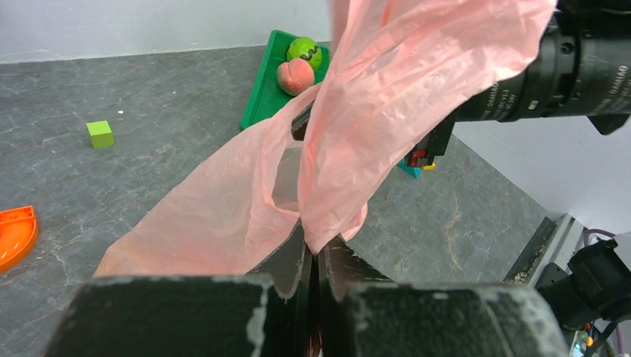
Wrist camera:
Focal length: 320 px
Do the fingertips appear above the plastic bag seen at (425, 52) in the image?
no
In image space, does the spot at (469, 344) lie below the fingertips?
yes
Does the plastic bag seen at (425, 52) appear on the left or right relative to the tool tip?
right
